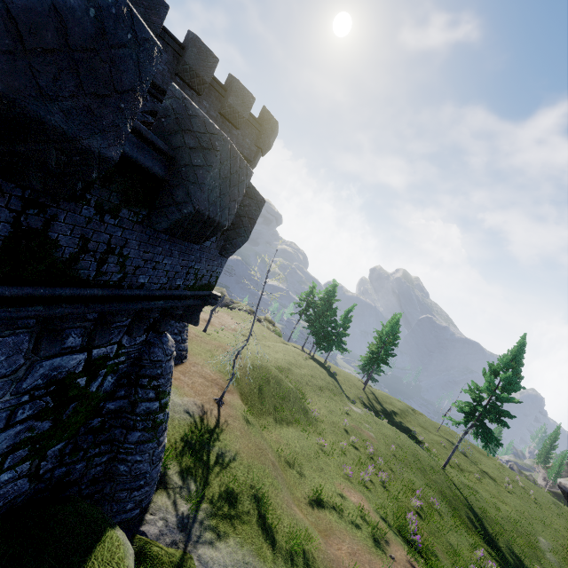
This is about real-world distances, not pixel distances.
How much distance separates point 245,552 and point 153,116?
1888cm

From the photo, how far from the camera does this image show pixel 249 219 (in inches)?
302

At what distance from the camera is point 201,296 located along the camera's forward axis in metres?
7.98

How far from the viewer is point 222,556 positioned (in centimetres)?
835

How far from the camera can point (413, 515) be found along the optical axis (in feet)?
53.2

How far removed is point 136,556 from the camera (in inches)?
287

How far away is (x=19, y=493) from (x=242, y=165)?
7.86 metres

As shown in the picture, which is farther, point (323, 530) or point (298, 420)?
point (298, 420)

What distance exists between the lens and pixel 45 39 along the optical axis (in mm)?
2049

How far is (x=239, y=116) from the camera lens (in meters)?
15.1

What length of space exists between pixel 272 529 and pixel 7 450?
8.77 meters

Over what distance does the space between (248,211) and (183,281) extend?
2541mm

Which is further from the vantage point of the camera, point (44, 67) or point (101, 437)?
point (101, 437)

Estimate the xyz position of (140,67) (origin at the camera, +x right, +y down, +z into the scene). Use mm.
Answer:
(-1395, -2103, 2764)

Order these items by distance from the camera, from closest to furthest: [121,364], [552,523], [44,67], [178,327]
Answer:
[44,67] < [121,364] < [178,327] < [552,523]

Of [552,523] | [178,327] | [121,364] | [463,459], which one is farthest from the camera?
[463,459]

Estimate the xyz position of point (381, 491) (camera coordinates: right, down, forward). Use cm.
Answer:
(606, 1292, 1770)

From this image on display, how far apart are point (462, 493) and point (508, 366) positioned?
12.4 meters

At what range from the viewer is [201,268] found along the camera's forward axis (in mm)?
7184

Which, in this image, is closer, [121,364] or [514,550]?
[121,364]

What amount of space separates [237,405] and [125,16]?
1668 centimetres

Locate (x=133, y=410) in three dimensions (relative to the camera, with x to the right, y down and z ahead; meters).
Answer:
(-3.92, 3.30, 7.40)

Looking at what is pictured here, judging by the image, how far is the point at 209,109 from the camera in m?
14.4
